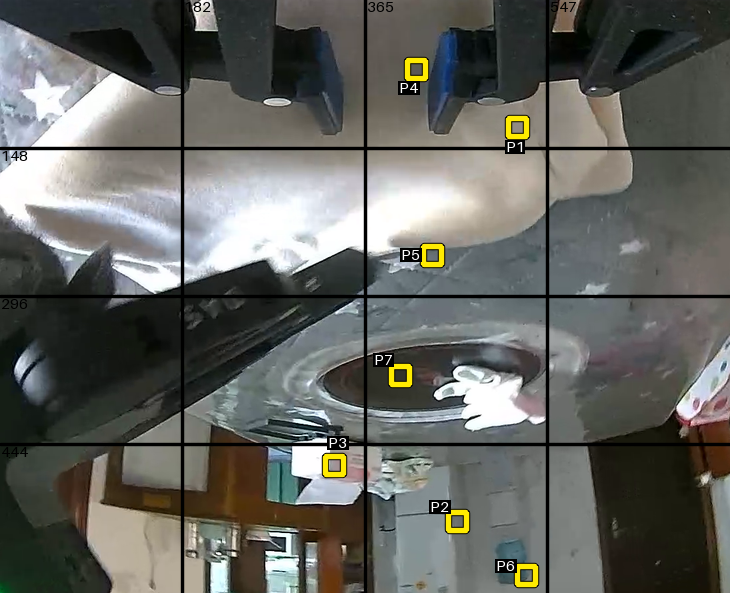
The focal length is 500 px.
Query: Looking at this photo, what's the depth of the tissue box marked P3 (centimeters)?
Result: 71.0 cm
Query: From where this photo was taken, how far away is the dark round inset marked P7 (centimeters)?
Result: 49.6 cm
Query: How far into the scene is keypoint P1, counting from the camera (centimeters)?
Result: 16.3 cm
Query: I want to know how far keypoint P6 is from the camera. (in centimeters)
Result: 365.6 cm
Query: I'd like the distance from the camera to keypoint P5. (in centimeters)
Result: 29.4 cm
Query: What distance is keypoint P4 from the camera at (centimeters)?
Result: 14.6 cm
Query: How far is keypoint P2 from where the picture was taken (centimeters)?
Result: 386.3 cm
